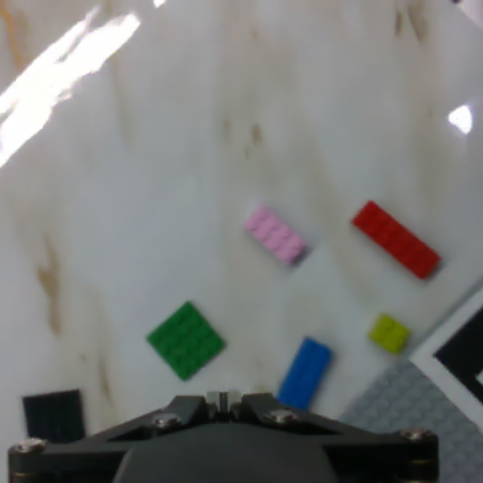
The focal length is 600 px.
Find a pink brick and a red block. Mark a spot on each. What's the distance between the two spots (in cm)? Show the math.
Pink brick: pixel (282, 242), depth ≈ 32.7 cm
Red block: pixel (374, 222), depth ≈ 32.5 cm
Difference in the image plane ≈ 5.1 cm
Depth difference = 32.7 - 32.5 = 0.2 cm
Total distance = sqrt(difference in the image plane^2 + depth difference^2) = sqrt(5.1^2 + 0.2^2) = 5.1 cm
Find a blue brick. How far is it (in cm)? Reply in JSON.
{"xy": [313, 357], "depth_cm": 32.8}
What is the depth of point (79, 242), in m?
0.342
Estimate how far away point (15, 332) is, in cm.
34.4
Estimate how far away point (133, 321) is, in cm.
34.1
